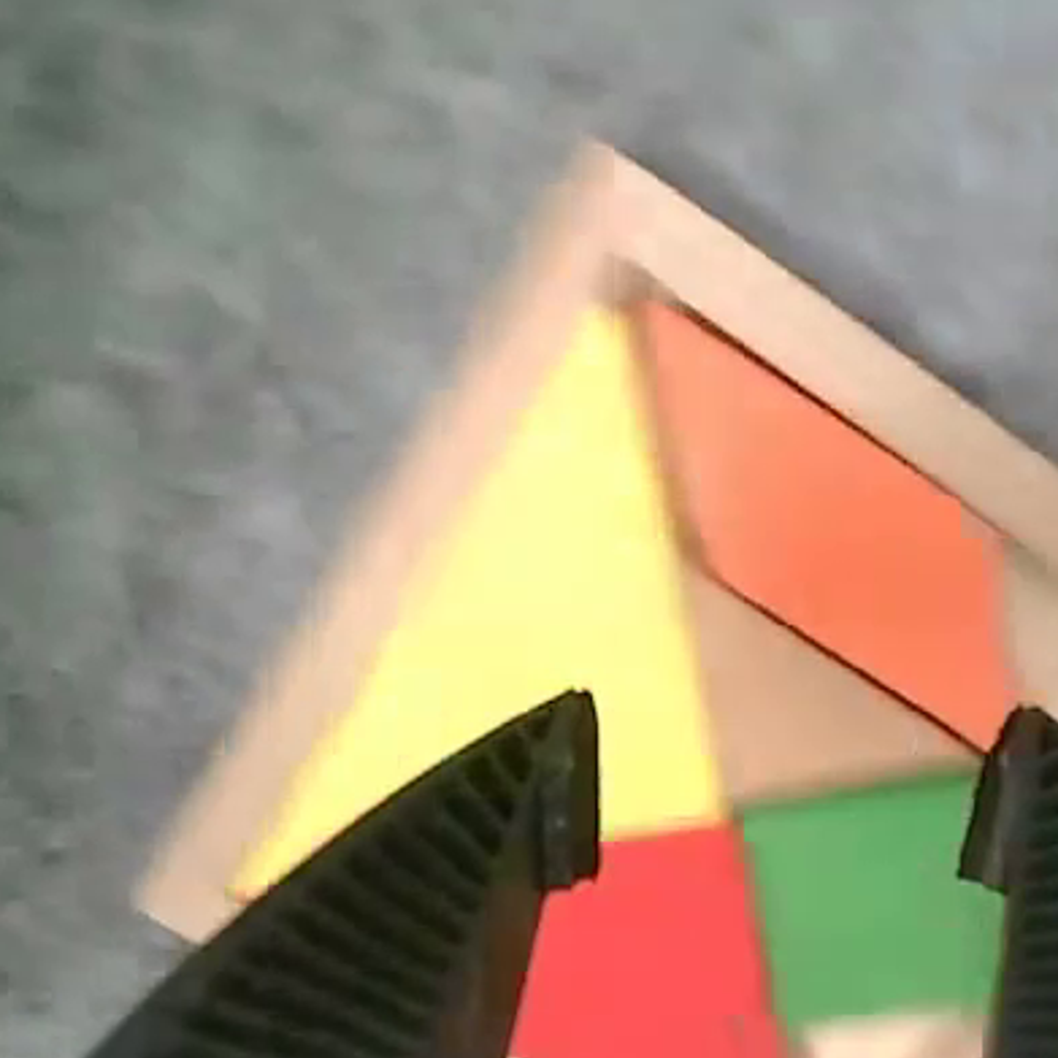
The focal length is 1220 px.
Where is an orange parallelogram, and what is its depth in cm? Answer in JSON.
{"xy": [834, 526], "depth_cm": 15.5}
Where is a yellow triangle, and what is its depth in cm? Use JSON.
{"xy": [526, 593], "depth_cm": 15.7}
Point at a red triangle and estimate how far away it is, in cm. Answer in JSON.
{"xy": [634, 999], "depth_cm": 17.4}
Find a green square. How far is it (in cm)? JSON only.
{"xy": [861, 899], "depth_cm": 16.9}
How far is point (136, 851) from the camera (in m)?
0.176
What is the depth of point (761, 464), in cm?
15.3
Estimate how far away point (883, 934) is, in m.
0.171
